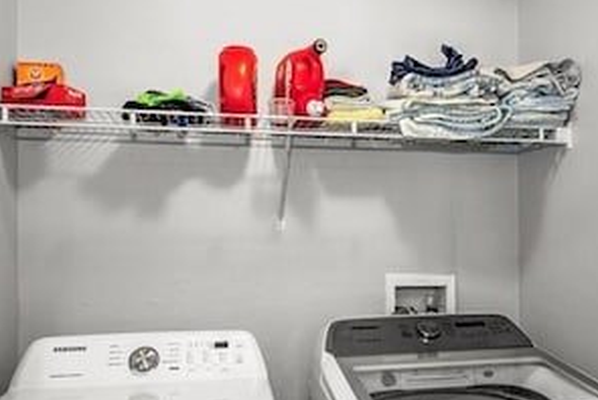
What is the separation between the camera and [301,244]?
190 centimetres

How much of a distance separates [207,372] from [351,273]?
661 millimetres

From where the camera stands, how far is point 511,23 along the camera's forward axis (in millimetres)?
2091

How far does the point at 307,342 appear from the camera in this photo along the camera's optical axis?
6.14ft

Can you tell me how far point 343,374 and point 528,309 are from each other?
91 centimetres

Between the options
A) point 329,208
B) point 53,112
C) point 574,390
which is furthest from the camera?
point 329,208

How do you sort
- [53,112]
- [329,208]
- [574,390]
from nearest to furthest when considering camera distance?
[574,390] → [53,112] → [329,208]

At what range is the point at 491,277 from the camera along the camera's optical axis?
1.97 m

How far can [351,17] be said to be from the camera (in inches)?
79.1

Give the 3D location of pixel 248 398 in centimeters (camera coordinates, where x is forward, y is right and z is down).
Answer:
(135, -13, 53)

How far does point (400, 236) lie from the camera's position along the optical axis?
1.95m

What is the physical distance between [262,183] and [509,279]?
3.37 feet

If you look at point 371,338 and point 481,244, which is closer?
point 371,338

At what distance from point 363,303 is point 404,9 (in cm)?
112

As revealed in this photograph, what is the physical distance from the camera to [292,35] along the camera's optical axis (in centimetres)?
197

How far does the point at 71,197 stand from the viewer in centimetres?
183

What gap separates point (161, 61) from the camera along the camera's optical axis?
191 cm

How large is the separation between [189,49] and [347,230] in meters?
0.83

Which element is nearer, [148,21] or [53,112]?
[53,112]

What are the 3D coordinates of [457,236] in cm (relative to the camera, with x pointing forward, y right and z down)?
(198, 62, 15)

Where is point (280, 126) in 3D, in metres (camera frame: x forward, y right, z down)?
(1.70, -0.05, -0.22)

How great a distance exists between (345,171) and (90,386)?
3.56 ft

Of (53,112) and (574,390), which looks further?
(53,112)
